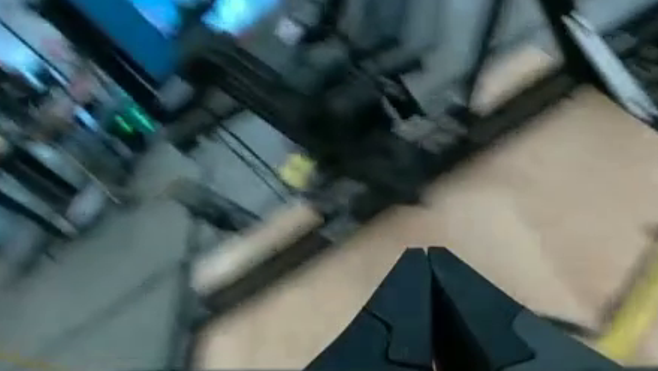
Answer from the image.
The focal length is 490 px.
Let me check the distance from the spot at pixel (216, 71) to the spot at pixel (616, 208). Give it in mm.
519 mm
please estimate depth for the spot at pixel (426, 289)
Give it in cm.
8.2 cm
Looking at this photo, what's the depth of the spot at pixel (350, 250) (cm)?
72.8 cm
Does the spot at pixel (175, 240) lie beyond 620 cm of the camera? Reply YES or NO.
NO
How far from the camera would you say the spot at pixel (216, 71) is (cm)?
66.0 cm
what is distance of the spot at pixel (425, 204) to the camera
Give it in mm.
690 mm
